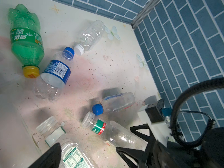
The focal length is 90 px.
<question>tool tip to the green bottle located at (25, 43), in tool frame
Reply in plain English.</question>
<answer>174 mm left, 84 mm up and 167 mm forward, relative to the hand.</answer>
